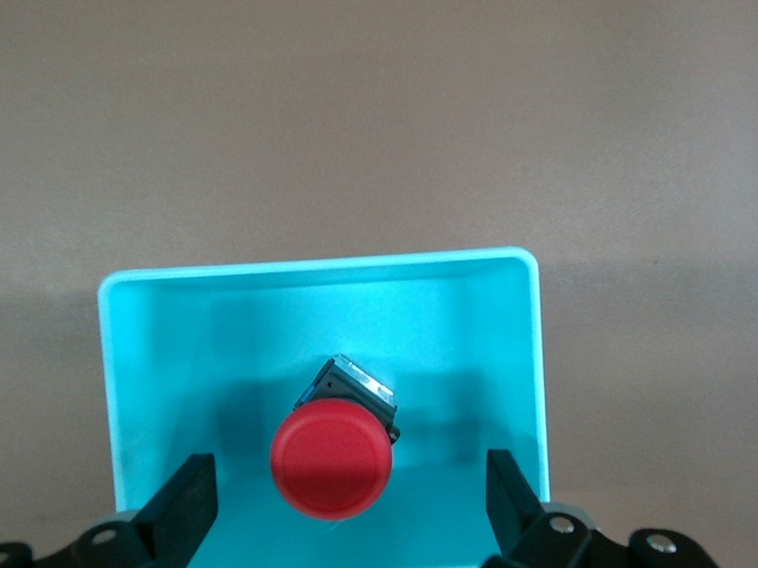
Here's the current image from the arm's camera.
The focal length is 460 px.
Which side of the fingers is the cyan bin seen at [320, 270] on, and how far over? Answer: 0.4 inches to the left to line up with the cyan bin seen at [320, 270].
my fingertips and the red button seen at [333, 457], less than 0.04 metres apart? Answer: yes
